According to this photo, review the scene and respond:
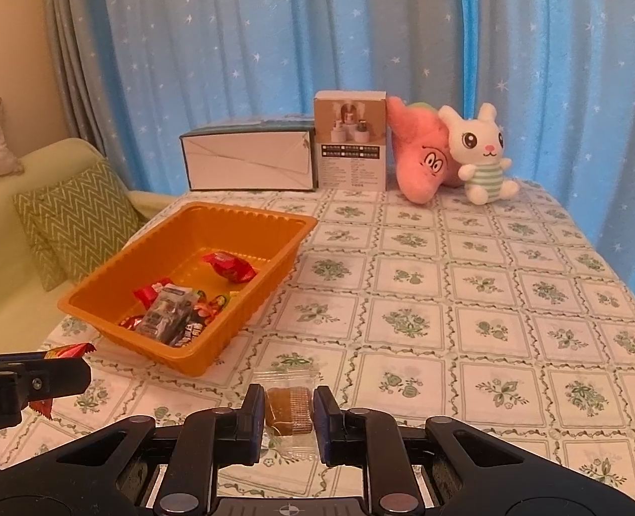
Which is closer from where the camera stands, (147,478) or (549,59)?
(147,478)

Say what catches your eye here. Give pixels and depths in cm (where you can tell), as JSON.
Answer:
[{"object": "clear wrapper", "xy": [290, 409]}, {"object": "tray", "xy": [285, 254], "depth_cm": 40.7}]

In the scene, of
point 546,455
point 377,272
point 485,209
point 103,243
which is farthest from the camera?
point 103,243

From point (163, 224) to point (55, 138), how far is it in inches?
53.96

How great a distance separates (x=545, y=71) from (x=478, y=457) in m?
0.888

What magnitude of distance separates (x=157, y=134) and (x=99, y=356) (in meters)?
1.143

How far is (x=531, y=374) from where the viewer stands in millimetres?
320

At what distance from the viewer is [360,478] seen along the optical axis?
0.815 ft

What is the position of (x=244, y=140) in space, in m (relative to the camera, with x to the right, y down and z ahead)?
(-0.137, -0.229, 0.689)

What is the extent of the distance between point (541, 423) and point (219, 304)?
1.188 feet

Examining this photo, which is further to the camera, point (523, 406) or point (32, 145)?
point (32, 145)

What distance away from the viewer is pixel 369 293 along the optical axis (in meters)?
0.446

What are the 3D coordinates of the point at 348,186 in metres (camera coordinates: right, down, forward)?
(0.061, -0.139, 0.720)

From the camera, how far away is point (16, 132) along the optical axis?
1134 millimetres

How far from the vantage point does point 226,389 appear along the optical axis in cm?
32.9

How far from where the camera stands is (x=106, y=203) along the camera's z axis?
1.183 m

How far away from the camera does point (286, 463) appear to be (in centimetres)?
26.2

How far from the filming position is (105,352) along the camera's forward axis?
369mm
